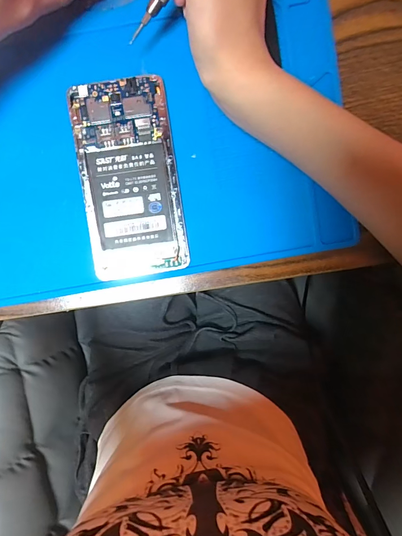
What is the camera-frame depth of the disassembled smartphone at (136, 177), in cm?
23.8
